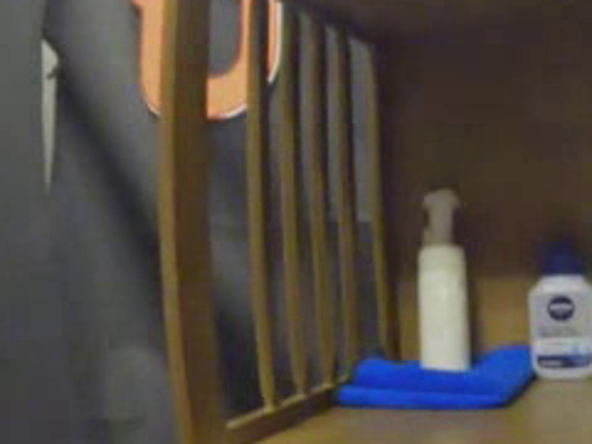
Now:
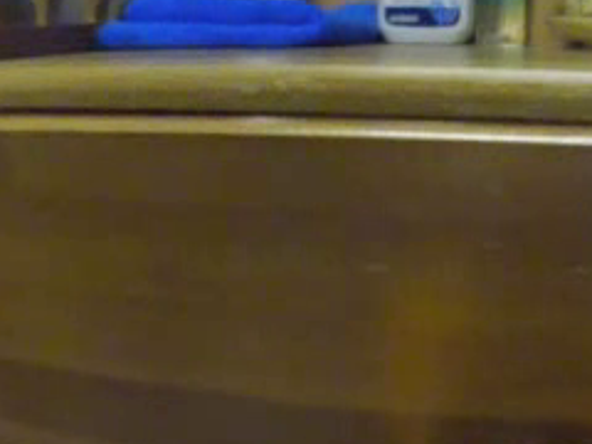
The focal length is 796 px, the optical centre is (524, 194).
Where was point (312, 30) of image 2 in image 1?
[496, 397]
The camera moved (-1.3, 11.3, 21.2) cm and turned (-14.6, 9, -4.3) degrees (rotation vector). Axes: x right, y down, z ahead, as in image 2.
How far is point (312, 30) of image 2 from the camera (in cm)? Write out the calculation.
Same point in image 1: (496, 397)
Lens distortion: too large to triangulate
Estimated depth ≈ 40.0 cm
